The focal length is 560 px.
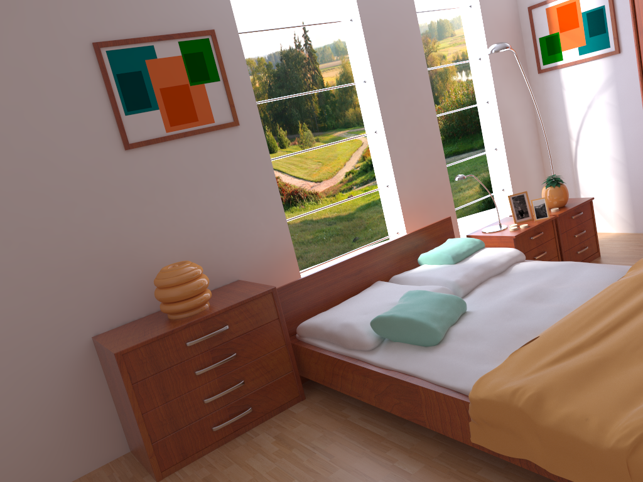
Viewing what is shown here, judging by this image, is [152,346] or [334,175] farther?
[334,175]

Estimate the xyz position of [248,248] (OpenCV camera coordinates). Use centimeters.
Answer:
(-41, 4, 313)

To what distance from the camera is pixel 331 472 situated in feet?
7.25

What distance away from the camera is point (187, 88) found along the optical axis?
114 inches

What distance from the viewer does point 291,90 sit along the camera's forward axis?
561 cm

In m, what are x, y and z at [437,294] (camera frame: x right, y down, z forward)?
(0.56, 0.26, 2.69)

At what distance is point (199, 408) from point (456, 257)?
5.32ft

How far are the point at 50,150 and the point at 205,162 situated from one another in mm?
749

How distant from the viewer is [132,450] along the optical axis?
273 cm

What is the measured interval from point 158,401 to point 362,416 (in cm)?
92

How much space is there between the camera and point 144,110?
278 centimetres

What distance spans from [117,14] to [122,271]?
1.25 m

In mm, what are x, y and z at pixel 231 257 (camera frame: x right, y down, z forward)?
(-497, 92, 3072)

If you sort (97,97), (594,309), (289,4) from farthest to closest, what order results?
(289,4), (97,97), (594,309)

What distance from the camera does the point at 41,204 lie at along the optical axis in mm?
2530

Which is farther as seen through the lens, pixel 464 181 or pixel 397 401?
pixel 464 181

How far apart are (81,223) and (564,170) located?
369 centimetres

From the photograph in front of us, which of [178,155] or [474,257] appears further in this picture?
[474,257]

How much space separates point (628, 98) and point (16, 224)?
398 centimetres

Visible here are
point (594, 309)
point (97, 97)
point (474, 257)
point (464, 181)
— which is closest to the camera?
point (594, 309)

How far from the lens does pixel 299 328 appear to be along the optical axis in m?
2.88

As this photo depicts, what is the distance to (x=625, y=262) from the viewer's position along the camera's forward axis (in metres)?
3.69

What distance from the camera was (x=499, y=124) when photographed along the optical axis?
436cm
